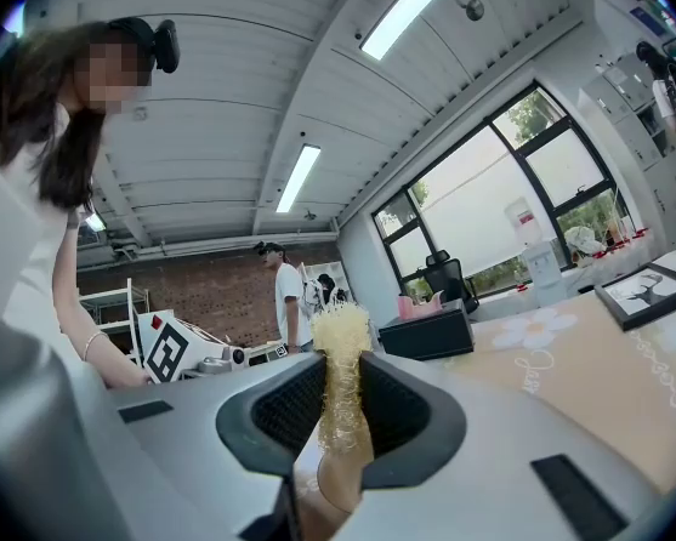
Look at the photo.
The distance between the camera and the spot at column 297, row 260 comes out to 3.97 metres.
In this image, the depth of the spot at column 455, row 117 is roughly 1.79 metres.
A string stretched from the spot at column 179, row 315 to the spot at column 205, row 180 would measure 2.31 metres.
